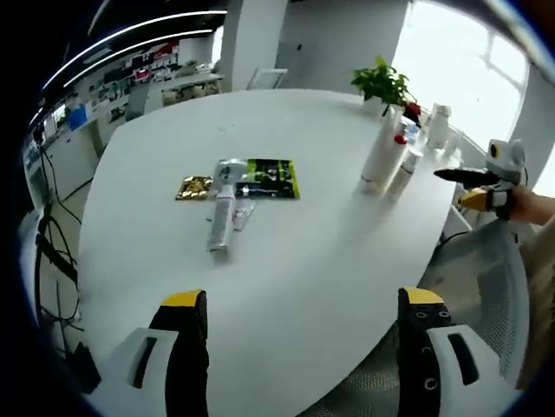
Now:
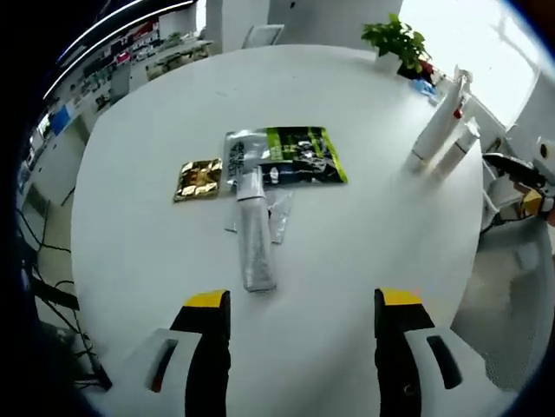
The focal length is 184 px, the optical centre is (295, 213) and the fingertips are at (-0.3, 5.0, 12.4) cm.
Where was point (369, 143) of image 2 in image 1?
[328, 173]
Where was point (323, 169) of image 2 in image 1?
[282, 189]
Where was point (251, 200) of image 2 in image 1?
[224, 199]
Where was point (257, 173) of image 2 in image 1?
[233, 185]
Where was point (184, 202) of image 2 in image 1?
[182, 201]
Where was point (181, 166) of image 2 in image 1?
[184, 178]
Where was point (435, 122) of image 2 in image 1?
[377, 149]
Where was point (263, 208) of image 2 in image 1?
[231, 205]
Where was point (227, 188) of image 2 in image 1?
[213, 195]
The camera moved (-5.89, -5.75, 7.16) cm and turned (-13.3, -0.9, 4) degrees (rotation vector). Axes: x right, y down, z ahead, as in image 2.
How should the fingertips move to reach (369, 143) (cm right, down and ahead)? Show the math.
Same point in image 1: (328, 173)
Lens distortion: too large to triangulate
Estimated depth ≈ 27.7 cm
Right of the camera ≈ 12.5 cm
Down from the camera ≈ -11.7 cm
From the fingertips = (right, down, depth) - fingertips = (12.5, -11.7, 27.7) - (-0.3, 5.0, 12.4) = (12.8, -16.7, 15.3) cm
Between the fingers? no
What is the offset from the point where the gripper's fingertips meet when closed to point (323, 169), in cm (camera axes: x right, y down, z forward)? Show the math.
Same point in image 1: (282, 189)
Lens distortion: small
Without the rotation = (282, 189) rotated by (13.3, 0.9, -4) degrees = (281, 144)
Parallax in x = 281 - 323 = -42 px
Pixels from centre = 281 - 295 = -14 px
Depth = (focal length * move right - pixels from centre * move ahead) / parallax = (184 * (-5.89) - (-14) * 7.16) / (-42) = (-1083.76 - (-100.24)) / (-42) = -983.52 / (-42) = 23.4 cm
Right of the camera = (x - centre x) * depth / focal length = (323 - 295) * 23.4 / 184 = 3.6 cm
Down from the camera = (y - centre y) * depth / focal length = (169 - 213) * 23.4 / 184 = -5.6 cm
From the fingertips = (right, down, depth) - fingertips = (3.6, -5.6, 23.4) - (-0.3, 5.0, 12.4) = (3.9, -10.6, 11.0) cm
Between the fingers? no
